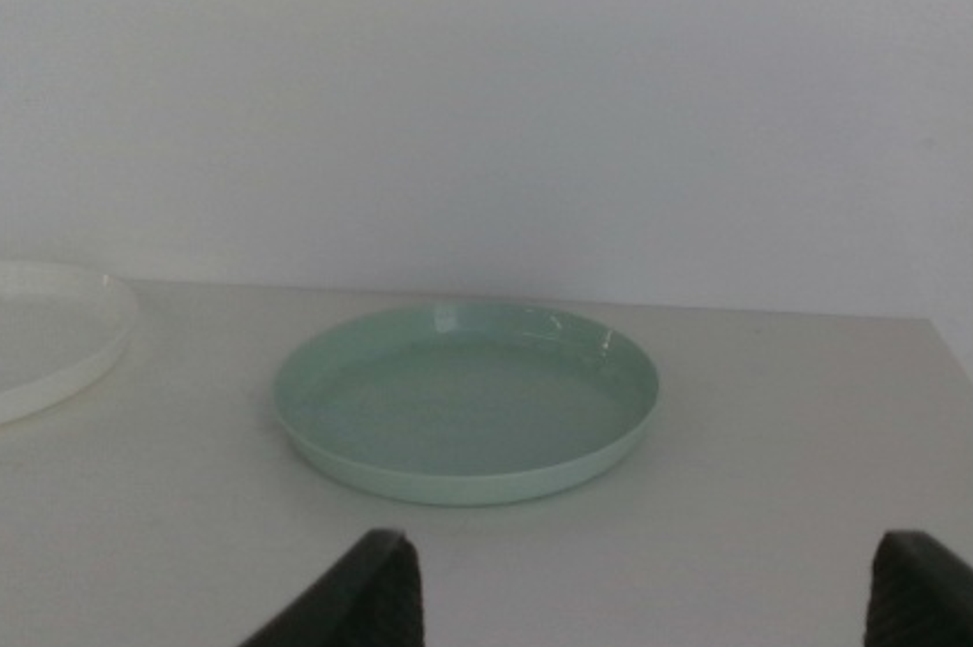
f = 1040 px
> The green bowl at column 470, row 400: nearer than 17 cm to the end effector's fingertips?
no
